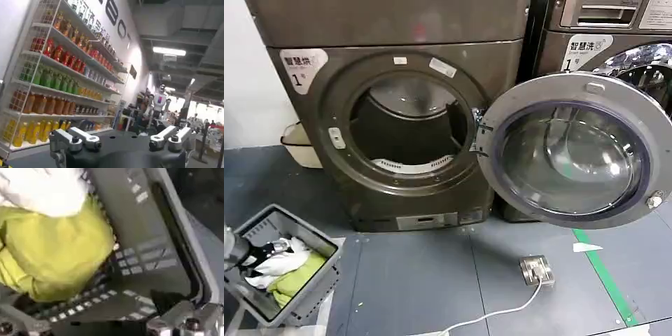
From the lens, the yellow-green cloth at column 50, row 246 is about 43 cm away.
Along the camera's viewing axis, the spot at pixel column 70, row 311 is 49 cm out.
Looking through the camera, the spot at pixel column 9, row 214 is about 43 cm away.
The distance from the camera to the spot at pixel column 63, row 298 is 48 cm.
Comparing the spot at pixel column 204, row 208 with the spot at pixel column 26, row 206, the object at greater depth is the spot at pixel column 204, row 208.
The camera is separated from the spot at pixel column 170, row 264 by 38 cm.
